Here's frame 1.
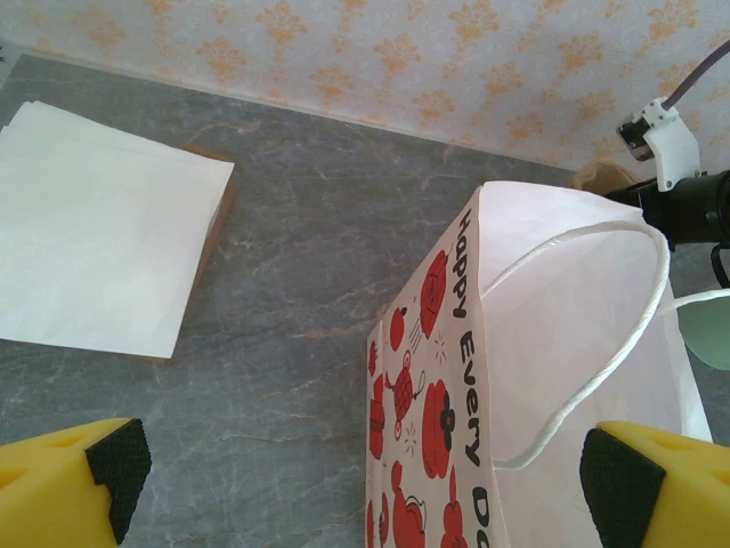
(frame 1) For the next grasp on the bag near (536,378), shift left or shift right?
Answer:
Right.
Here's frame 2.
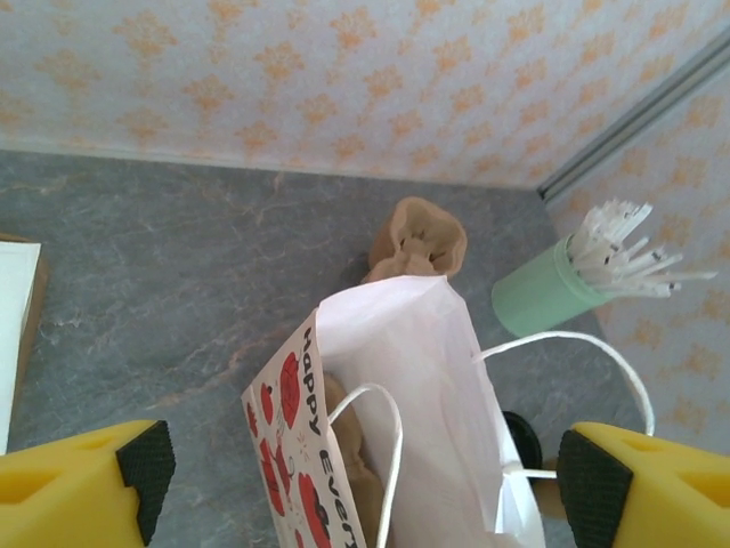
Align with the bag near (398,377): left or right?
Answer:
Right.
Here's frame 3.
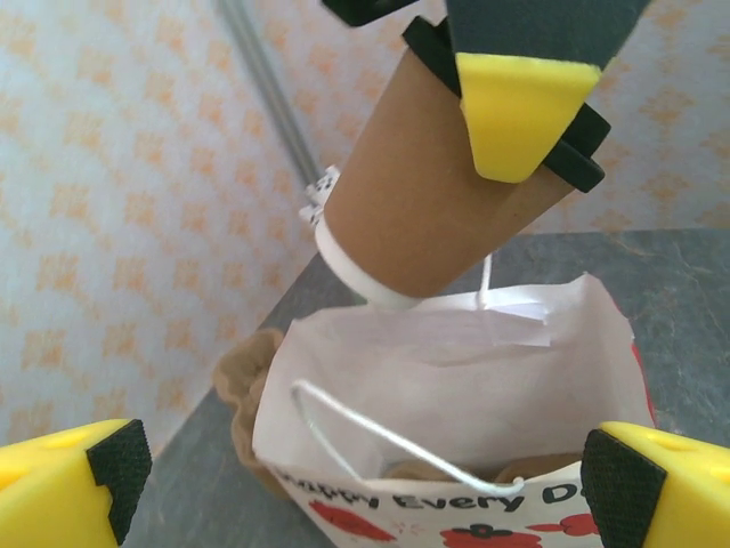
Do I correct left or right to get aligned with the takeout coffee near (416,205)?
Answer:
Right.
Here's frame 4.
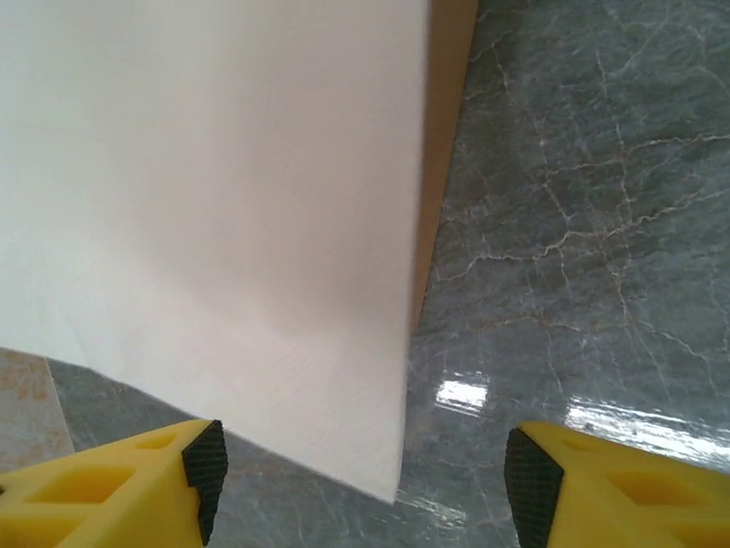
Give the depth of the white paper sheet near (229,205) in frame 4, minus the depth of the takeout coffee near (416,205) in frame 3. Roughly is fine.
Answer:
-2 in.
